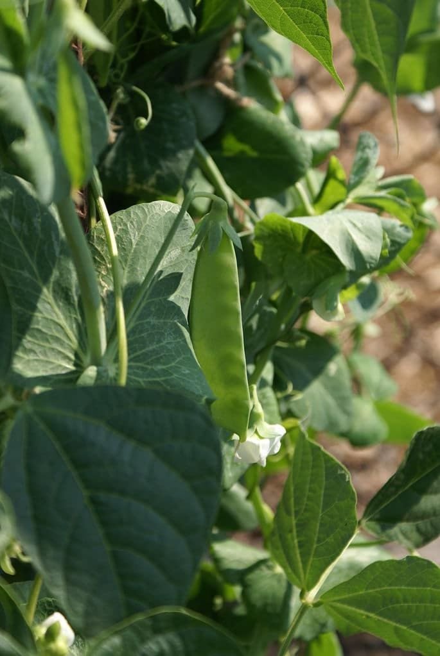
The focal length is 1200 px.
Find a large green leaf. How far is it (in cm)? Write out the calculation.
Position in the image: (160, 299)
Edge pixels: (137, 204), (167, 388)
Size in the image = √((167 - 137)² + (388 - 204)²) = 186 px
Real size ≈ 6.2 cm
Depth = focal length · real size / size in the image = 1200 · 6.2 / 186 = 40.0 cm
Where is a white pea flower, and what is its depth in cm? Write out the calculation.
Position in the image: (259, 437)
Edge pixels: (252, 463), (254, 386)
Size in the image = √((254 - 252)² + (463 - 386)²) = 77 px
Real size ≈ 2.8 cm
Depth = focal length · real size / size in the image = 1200 · 2.8 / 77 = 43.6 cm
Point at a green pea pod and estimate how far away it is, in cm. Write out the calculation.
Position in the image: (219, 325)
Edge pixels: (213, 203), (231, 431)
Size in the image = √((231 - 213)² + (431 - 203)²) = 229 px
Real size ≈ 7.5 cm
Depth = focal length · real size / size in the image = 1200 · 7.5 / 229 = 39.3 cm
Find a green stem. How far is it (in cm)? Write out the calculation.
Position in the image: (115, 276)
Edge pixels: (95, 168), (124, 382)
Size in the image = √((124 - 95)² + (382 - 168)²) = 216 px
Real size ≈ 6.9 cm
Depth = focal length · real size / size in the image = 1200 · 6.9 / 216 = 38.3 cm
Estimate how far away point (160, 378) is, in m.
0.386
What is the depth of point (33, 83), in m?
0.322
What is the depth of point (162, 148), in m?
0.487
